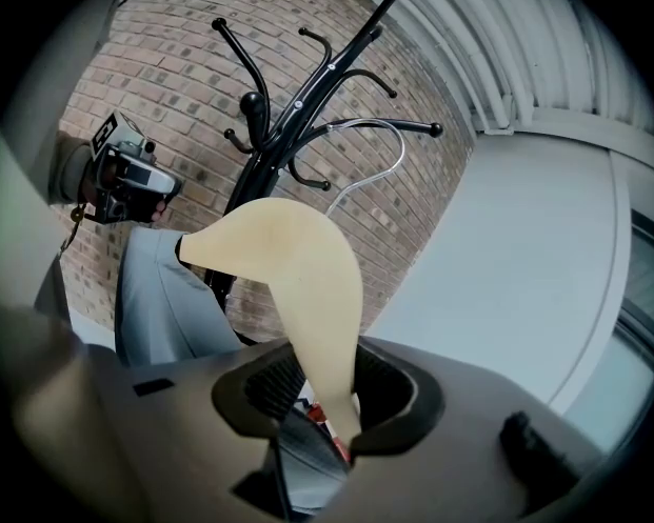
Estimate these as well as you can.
Input: Find a hook. Give the pixel, then the depth in metres. If something is missing from the image, reply 'None'.
Output: (372, 122), 0.166 meters
